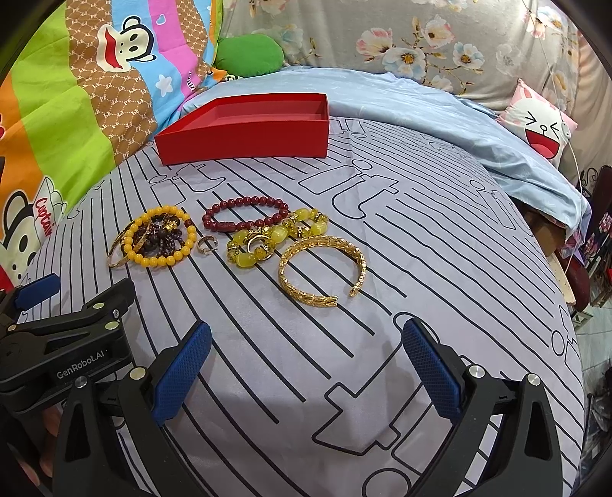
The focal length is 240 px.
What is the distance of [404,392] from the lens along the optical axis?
0.106 m

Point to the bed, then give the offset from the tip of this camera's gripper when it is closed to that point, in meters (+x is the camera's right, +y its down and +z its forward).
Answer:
(440, 237), offset (0.117, -0.054, 0.057)

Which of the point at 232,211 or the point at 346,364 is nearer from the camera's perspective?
the point at 346,364

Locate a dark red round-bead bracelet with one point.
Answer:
(247, 214)

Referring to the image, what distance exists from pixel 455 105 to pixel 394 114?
63.0cm

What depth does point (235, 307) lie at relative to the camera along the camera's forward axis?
0.467 ft

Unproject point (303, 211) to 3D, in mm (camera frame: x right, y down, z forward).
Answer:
(-3, -37, 191)

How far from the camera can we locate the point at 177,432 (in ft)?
0.278

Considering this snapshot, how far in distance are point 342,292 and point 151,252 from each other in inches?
6.18

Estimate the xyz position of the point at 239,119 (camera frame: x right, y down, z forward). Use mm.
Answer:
(-138, -280, 411)

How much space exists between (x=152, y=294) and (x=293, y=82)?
0.743 m

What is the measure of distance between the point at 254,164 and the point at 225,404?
0.250 metres

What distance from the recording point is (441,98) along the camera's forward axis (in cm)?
73.1

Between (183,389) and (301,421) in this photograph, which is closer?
(183,389)

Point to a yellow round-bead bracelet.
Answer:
(163,239)

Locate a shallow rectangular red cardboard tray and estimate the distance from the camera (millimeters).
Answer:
(245, 132), 251 millimeters

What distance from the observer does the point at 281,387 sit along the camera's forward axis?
0.110 m

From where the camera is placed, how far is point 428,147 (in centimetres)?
34.3

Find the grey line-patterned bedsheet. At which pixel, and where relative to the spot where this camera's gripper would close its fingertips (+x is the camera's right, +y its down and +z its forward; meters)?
[402,237], offset (0.077, -0.053, 0.056)

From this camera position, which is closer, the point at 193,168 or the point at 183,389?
the point at 183,389

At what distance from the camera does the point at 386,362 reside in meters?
0.119

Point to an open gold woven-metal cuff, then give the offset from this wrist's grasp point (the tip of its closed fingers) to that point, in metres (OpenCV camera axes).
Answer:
[321,270], offset (0.009, -0.028, 0.034)

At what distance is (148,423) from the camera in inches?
1.62
